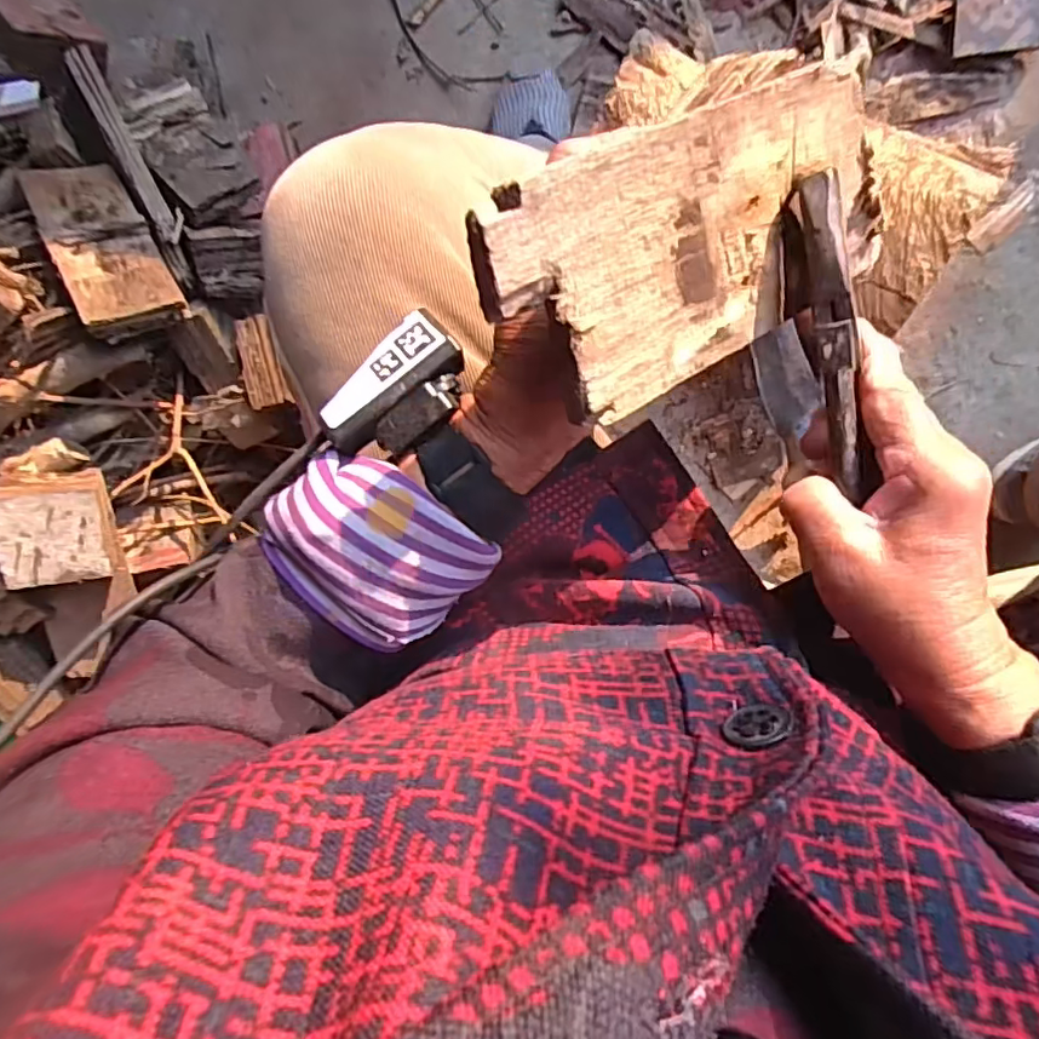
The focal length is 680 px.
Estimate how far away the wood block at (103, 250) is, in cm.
62.1
